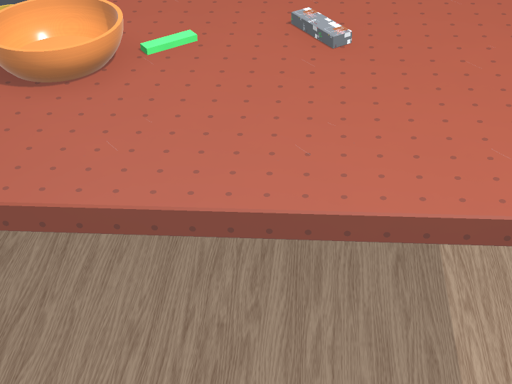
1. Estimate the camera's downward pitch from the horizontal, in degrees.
35
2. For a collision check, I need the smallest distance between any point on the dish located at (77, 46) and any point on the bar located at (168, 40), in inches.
0.9
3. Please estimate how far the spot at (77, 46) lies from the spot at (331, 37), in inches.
10.6
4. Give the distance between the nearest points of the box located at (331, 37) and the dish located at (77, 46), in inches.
7.7
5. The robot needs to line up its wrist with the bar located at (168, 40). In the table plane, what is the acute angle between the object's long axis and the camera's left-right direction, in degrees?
33
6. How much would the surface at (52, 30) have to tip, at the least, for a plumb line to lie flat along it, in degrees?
37
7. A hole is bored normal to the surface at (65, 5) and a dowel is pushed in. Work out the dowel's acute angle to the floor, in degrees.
7
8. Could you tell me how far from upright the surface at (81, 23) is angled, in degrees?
30
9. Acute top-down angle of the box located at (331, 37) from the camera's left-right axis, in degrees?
58
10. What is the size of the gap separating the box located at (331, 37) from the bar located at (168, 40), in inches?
4.5
